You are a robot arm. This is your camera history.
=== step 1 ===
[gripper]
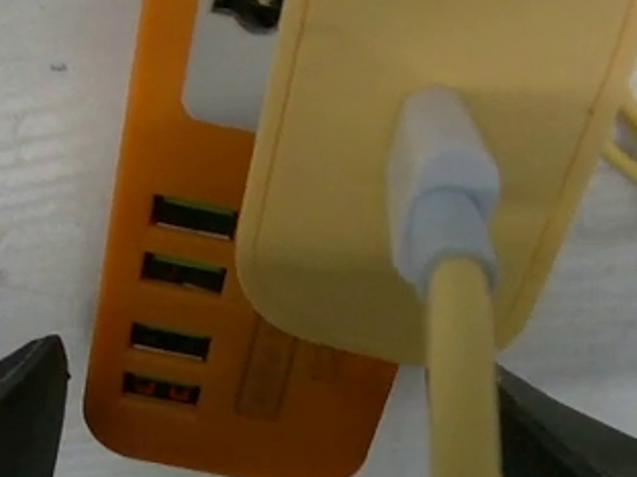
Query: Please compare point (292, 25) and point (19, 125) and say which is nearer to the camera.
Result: point (292, 25)
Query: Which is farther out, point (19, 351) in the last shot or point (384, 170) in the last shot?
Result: point (19, 351) in the last shot
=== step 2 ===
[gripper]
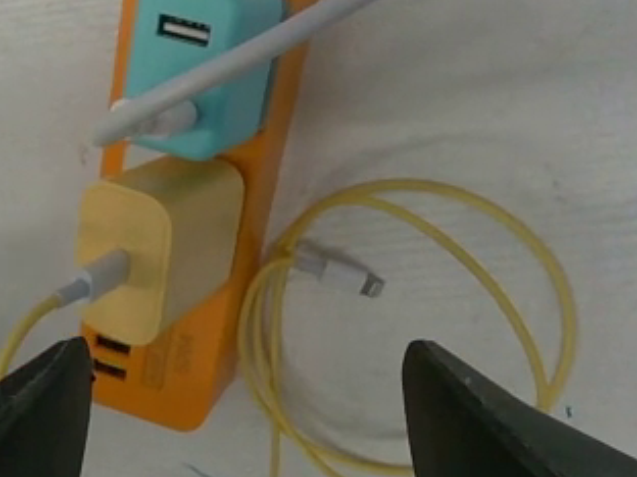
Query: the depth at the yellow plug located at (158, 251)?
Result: 196 mm
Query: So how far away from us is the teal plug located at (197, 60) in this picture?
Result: 178 mm
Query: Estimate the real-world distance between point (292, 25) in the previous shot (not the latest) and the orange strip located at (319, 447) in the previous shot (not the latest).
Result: 87 mm
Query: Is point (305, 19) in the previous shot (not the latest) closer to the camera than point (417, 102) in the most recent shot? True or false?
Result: true
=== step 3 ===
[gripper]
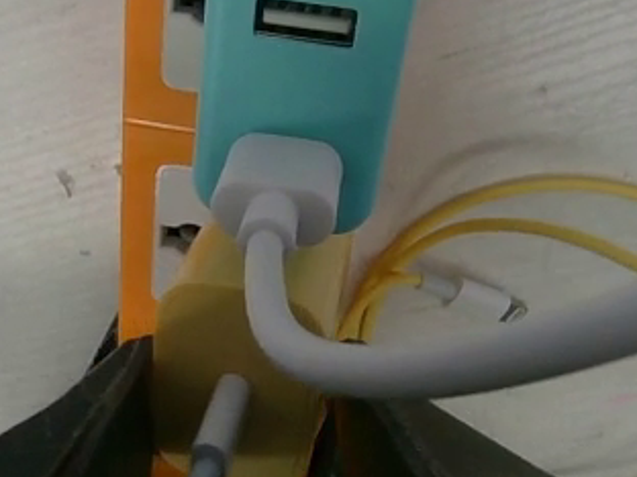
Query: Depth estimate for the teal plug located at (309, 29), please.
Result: 115 mm
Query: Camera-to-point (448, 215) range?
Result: 192 mm
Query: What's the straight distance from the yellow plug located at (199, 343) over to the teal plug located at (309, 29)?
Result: 50 mm
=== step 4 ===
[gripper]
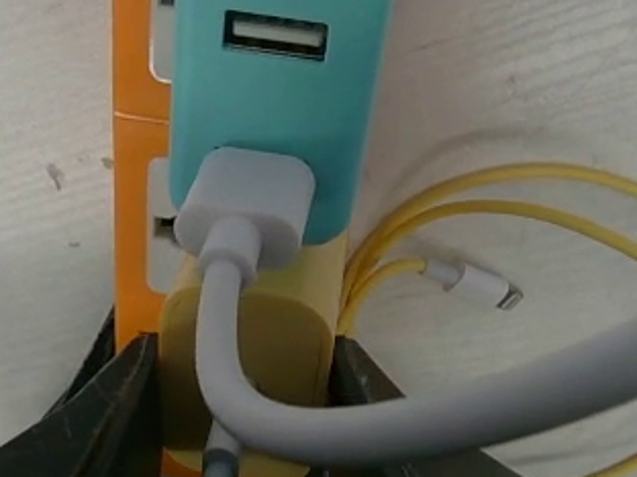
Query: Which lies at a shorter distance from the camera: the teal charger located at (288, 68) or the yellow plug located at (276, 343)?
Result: the teal charger
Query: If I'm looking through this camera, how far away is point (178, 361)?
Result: 127 mm
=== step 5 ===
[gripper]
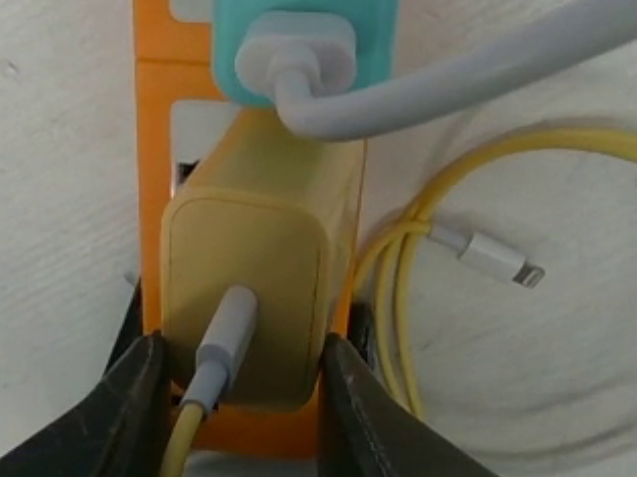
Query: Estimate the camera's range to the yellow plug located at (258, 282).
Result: 129 mm
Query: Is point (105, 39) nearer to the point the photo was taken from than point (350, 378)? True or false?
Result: false
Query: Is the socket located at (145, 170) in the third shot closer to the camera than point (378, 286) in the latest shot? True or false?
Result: true
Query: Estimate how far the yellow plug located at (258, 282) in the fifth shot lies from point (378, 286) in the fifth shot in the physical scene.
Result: 89 mm
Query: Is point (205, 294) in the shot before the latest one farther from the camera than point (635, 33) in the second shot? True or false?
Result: false
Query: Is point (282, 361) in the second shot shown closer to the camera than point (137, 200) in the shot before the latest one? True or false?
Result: false
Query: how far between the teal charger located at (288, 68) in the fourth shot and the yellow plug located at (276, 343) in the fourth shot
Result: 44 mm
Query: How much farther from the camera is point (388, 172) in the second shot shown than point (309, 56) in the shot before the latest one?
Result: 150 mm
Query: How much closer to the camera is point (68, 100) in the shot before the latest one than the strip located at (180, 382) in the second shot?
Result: 67 mm
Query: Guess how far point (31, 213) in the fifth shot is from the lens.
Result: 210 mm
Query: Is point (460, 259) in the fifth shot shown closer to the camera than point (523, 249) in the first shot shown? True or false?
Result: false
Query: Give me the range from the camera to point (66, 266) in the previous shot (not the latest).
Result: 216 mm
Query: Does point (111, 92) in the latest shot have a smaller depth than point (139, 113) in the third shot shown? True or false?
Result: false
